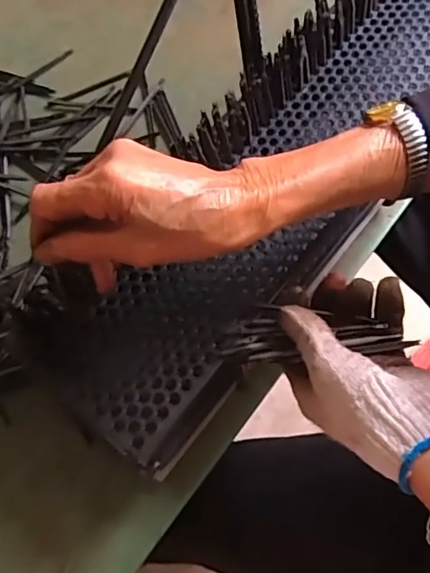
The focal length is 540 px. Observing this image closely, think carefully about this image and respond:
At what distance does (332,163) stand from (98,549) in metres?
0.327

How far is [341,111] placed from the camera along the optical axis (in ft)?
1.444

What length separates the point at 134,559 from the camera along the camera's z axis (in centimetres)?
42.3

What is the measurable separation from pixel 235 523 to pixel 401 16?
49.1 cm

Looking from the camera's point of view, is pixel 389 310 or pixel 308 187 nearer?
pixel 308 187

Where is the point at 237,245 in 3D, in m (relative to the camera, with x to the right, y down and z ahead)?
(0.014, -0.024, 0.316)

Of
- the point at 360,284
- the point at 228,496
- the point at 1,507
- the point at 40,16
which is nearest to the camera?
the point at 360,284

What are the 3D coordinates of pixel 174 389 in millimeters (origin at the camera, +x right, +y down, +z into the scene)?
(-27, 69, 380)

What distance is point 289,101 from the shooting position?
455mm

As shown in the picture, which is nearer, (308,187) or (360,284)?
(308,187)

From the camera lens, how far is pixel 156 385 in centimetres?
38.5

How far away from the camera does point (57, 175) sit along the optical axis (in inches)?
22.09

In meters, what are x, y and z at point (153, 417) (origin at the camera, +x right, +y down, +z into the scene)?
(-0.040, 0.087, 0.374)

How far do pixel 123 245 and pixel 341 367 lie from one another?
0.465ft

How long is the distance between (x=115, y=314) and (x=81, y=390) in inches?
2.29

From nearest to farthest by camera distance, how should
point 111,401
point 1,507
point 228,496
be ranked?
point 111,401 < point 1,507 < point 228,496

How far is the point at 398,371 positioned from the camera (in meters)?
0.322

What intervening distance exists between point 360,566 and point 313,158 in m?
0.359

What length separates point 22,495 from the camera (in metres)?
0.444

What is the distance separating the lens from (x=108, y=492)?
1.423 ft

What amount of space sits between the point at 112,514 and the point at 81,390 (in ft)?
0.330

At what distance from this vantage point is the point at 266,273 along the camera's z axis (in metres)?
0.392
